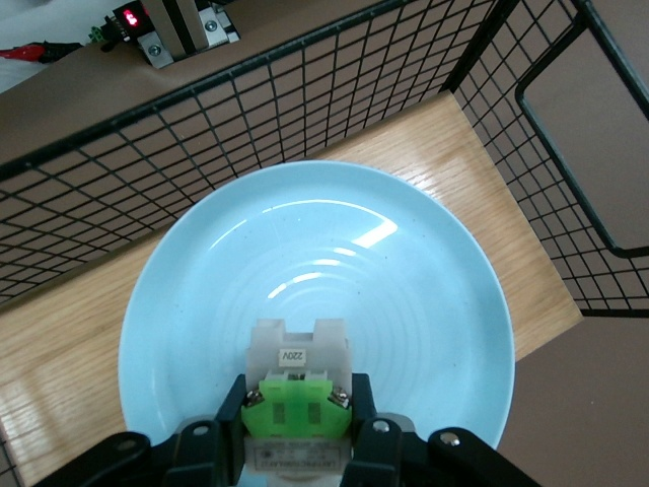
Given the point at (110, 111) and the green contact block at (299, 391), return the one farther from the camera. The point at (110, 111).
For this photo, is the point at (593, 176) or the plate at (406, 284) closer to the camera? The plate at (406, 284).
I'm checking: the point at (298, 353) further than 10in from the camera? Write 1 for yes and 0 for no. 0
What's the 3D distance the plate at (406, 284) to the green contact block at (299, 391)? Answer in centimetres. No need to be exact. 10cm.
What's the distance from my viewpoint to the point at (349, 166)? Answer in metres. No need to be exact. 0.20m.
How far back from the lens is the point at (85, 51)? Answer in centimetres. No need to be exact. 38cm.
